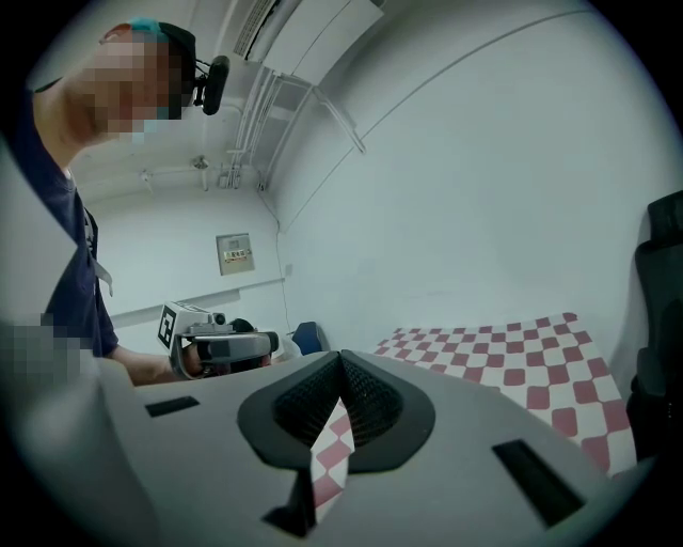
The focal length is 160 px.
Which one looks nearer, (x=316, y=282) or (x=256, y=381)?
(x=256, y=381)

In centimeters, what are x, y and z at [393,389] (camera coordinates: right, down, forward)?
(2.4, 5.4, 6.2)

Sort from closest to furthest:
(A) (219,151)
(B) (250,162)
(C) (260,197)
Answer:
(A) (219,151)
(B) (250,162)
(C) (260,197)

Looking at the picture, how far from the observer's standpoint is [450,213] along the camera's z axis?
0.68 m

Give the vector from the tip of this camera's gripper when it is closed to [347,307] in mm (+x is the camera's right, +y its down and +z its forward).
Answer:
(65, 273, 1314)

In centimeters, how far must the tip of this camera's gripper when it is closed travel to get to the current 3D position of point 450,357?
69.0

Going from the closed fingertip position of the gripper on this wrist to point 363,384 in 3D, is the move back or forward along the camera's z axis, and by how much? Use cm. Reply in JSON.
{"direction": "back", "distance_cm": 2.5}

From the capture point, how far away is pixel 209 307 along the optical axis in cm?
167.4

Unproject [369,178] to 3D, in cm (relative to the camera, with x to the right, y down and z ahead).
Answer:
(19.6, -62.4, 99.5)

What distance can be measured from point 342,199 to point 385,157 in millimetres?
470

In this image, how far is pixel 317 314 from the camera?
187.1 centimetres

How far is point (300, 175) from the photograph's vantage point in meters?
1.62

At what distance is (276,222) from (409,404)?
2.62 meters

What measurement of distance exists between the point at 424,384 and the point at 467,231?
0.84 m

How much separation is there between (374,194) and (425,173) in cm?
36.0

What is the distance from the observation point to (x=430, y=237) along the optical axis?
30.96 inches

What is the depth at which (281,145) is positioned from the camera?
1611 millimetres

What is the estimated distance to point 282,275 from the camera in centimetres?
225.0

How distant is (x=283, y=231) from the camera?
2199 mm

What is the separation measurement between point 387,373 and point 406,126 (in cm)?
115.9

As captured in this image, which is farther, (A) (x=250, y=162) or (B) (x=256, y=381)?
(A) (x=250, y=162)

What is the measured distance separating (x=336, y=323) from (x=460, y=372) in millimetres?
1271

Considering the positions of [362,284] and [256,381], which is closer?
[256,381]

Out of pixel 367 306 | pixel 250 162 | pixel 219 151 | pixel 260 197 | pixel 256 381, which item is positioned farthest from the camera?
pixel 260 197

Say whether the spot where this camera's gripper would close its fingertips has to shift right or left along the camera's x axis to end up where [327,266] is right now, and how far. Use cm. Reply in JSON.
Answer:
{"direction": "left", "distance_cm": 12.6}

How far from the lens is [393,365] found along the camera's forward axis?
0.275 ft

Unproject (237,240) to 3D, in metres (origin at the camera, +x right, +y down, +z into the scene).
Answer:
(-1.419, -0.411, 1.966)
